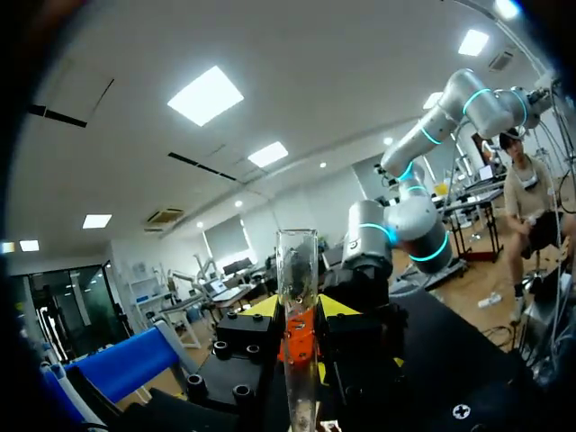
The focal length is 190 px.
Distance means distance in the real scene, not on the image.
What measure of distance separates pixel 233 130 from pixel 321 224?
11.972ft

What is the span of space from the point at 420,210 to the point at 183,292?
536.5 cm

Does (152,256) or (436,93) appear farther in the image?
(152,256)

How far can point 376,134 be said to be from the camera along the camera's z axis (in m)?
3.549

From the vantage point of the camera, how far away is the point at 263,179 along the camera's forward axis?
395.5 cm

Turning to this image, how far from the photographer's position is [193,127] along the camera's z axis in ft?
5.604

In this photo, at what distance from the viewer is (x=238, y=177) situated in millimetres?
3573

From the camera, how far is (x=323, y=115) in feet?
8.256

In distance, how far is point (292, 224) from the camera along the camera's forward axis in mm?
5389

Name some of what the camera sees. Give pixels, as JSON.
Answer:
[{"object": "tube", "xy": [297, 298]}]

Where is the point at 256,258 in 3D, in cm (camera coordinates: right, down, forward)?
(-121.4, 98.4, 553.9)

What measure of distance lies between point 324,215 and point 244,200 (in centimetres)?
219.0

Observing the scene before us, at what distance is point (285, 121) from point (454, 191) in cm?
371.0

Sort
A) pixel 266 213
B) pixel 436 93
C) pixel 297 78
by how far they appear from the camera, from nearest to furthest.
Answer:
pixel 297 78
pixel 436 93
pixel 266 213

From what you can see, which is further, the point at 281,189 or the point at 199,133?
the point at 281,189

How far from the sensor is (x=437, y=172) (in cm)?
450.1

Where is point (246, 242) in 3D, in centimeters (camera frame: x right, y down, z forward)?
(-154.6, 50.7, 557.1)

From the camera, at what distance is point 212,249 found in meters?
5.757
